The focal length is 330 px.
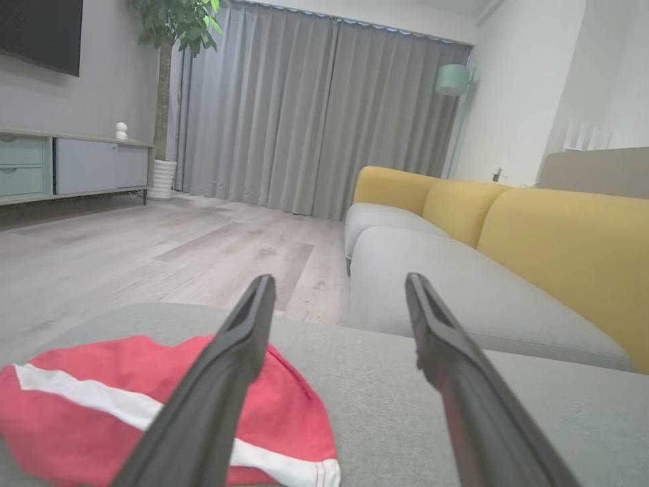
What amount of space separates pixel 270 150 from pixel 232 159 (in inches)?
17.32

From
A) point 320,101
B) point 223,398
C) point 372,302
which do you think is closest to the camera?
point 223,398

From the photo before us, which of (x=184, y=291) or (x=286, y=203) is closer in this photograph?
(x=184, y=291)

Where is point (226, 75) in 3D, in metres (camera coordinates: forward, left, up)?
(3.575, 1.025, 1.774)

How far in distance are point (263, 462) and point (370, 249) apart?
1.048 metres

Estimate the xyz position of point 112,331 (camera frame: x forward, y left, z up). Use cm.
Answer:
(38.7, 24.8, -10.3)

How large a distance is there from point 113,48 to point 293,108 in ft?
5.327

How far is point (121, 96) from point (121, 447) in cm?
329.2

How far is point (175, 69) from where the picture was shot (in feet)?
11.529

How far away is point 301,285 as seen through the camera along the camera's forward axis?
1.625m

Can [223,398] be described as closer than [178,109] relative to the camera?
Yes

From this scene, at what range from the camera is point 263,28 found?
11.325 feet

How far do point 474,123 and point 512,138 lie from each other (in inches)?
32.27

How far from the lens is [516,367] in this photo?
16.86 inches

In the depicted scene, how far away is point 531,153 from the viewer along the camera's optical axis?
6.139 ft

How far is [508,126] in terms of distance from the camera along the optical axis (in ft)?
7.264

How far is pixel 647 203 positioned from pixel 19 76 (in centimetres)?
295.9

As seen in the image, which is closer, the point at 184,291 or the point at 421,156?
the point at 184,291

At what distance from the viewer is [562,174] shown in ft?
5.198

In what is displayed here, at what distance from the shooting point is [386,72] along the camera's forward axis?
3.444 meters

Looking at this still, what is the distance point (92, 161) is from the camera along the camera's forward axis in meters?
2.106

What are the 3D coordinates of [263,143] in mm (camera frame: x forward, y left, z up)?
(3683, 654, 1088)

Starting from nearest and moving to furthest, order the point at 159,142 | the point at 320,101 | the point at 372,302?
the point at 372,302 < the point at 159,142 < the point at 320,101
